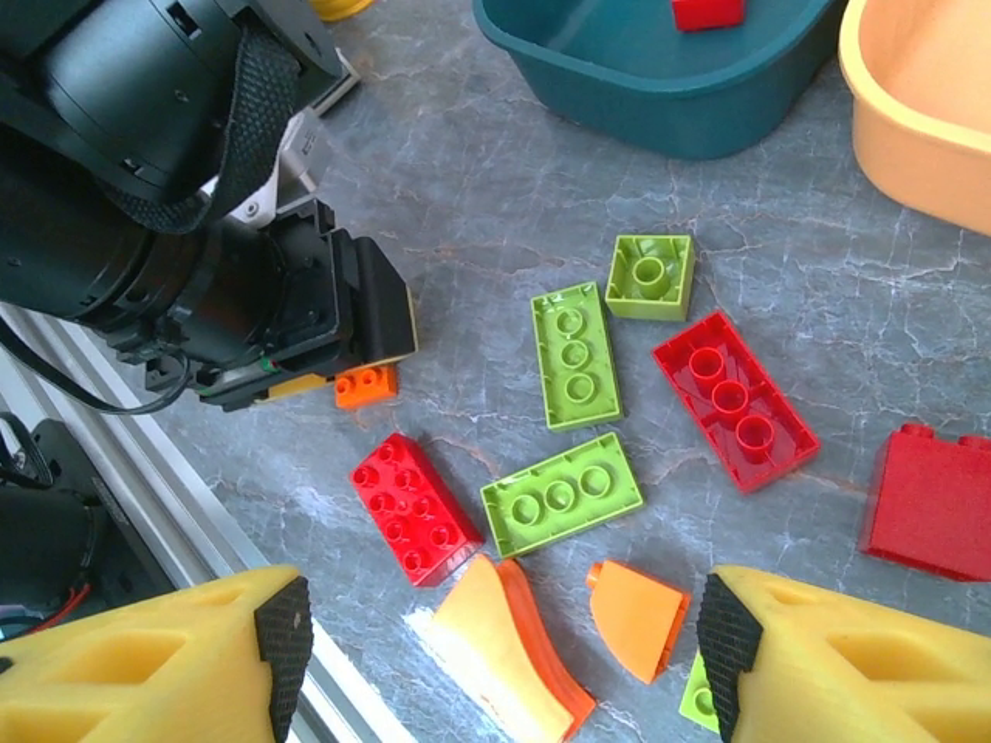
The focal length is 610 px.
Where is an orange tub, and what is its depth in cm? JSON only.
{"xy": [914, 54], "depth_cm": 25.6}
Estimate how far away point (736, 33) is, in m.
0.298
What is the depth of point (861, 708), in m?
0.055
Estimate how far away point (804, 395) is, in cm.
23.7
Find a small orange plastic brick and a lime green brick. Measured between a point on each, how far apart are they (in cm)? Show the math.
Small orange plastic brick: pixel (638, 612), depth ≈ 20.6 cm
Lime green brick: pixel (652, 271), depth ≈ 26.2 cm
Difference across the image ≈ 12.7 cm
Depth difference = 26.2 - 20.6 = 5.6 cm
Total distance = √(difference across the image² + depth difference²) = √(12.7² + 5.6²) = 13.9 cm
